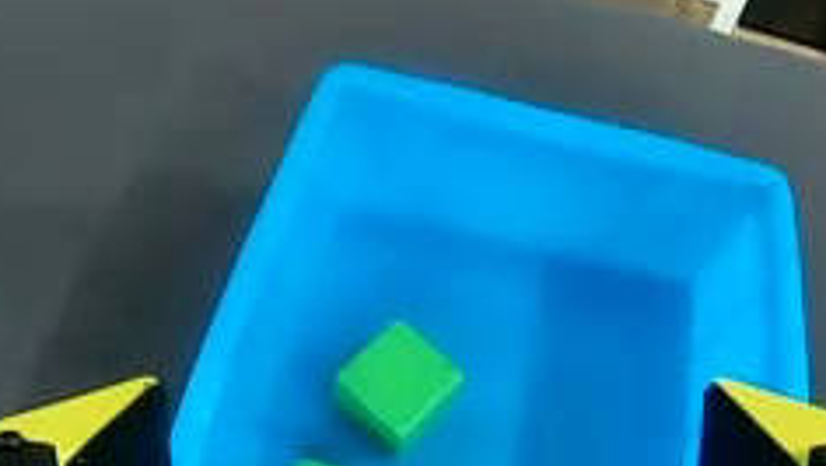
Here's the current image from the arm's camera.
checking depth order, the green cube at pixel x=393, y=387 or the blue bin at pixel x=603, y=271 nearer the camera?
The green cube

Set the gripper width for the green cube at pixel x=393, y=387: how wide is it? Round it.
About 0.03 m

